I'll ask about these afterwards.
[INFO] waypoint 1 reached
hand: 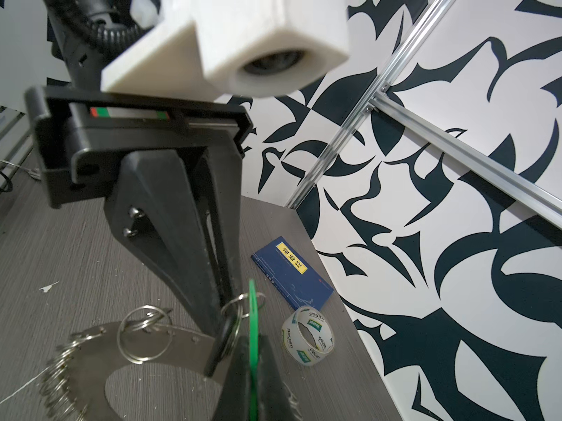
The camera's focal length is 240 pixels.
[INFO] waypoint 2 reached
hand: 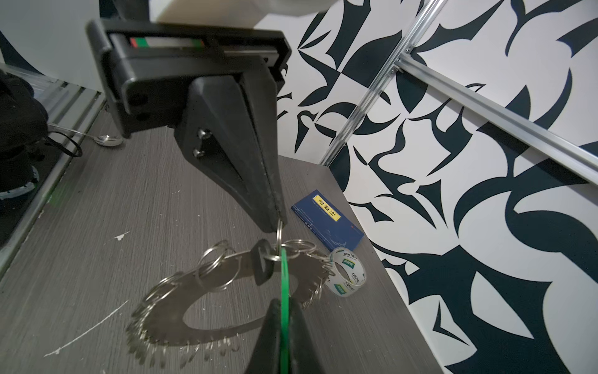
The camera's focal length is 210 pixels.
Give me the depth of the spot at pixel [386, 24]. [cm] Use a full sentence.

The estimated depth of the spot at pixel [386, 24] from the camera is 59.9 cm.

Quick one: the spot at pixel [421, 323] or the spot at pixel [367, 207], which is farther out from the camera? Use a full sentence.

Of the spot at pixel [367, 207] and the spot at pixel [421, 323], the one farther from the camera is the spot at pixel [367, 207].

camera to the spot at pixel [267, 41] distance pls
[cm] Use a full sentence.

In camera coordinates, the spot at pixel [267, 41] has a depth of 12.5 cm.

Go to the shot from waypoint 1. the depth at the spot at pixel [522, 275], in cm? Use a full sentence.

Seen from the camera, the spot at pixel [522, 275] lies at a depth of 44.6 cm.

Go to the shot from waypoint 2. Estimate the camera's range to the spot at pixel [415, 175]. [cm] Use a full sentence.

Looking through the camera, the spot at pixel [415, 175] is about 58.4 cm away.

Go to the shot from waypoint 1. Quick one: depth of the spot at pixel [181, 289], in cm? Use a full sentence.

The photo places the spot at pixel [181, 289] at a depth of 10.8 cm.

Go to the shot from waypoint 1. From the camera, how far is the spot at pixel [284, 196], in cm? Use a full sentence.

Seen from the camera, the spot at pixel [284, 196] lies at a depth of 88.8 cm.

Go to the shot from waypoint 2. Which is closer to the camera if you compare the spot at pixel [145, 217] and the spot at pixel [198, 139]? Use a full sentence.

For the spot at pixel [145, 217] versus the spot at pixel [198, 139], closer to the camera is the spot at pixel [198, 139].

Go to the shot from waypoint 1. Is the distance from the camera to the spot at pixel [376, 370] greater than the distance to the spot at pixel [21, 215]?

Yes

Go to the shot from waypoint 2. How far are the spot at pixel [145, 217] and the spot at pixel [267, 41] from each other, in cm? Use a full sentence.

In the real scene, the spot at pixel [145, 217] and the spot at pixel [267, 41] are separated by 36.4 cm, point to point.

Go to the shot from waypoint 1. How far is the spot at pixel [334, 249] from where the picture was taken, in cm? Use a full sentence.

Looking through the camera, the spot at pixel [334, 249] is about 74.1 cm away.

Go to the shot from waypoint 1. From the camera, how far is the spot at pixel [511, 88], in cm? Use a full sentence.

The estimated depth of the spot at pixel [511, 88] from the camera is 50.4 cm.

